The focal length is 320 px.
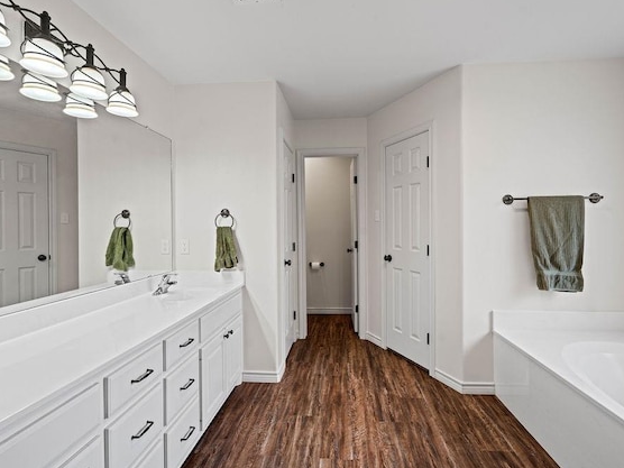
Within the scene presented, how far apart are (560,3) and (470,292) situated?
182 cm

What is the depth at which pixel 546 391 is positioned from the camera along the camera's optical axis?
1.75m

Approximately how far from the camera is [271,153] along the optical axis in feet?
8.42

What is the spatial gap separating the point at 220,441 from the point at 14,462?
1282 mm

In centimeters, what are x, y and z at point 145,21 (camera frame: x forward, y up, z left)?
(189, 122, 95)

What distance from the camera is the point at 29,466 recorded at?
831 mm

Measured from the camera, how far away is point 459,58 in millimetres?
2285

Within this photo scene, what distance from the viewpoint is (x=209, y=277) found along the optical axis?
2.60 metres

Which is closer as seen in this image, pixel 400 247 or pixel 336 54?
pixel 336 54

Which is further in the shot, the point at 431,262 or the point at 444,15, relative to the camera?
the point at 431,262

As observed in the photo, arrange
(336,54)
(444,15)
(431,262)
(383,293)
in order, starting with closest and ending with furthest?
(444,15) → (336,54) → (431,262) → (383,293)

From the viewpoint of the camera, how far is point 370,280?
347 cm

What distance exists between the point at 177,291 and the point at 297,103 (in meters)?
2.00

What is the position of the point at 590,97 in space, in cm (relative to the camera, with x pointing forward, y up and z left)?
(229, 99, -203)

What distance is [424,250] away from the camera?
2.76 metres

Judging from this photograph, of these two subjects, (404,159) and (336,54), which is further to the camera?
(404,159)

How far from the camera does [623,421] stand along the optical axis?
1.26 m

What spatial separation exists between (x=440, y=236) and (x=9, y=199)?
259 cm

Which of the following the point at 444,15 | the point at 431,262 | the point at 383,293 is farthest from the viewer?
the point at 383,293

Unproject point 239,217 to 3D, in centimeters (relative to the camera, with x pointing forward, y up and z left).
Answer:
(259, 13, 57)

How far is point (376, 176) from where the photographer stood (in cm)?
335

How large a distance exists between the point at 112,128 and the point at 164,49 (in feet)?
2.12

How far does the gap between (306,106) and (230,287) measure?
6.17 ft
